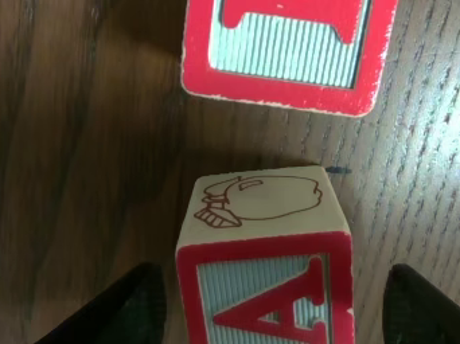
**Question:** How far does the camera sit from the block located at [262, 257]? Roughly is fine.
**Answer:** 0.07 m.

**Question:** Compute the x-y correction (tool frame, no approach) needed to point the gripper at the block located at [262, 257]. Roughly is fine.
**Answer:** Left: 0.00 m; up: 0.02 m.

